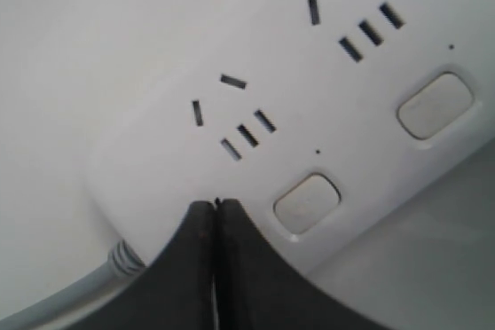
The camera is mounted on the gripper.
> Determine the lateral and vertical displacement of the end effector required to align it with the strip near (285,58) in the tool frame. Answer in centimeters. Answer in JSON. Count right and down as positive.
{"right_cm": 1.7, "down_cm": -5.1}
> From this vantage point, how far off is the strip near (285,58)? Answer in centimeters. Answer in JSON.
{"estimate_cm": 11.1}
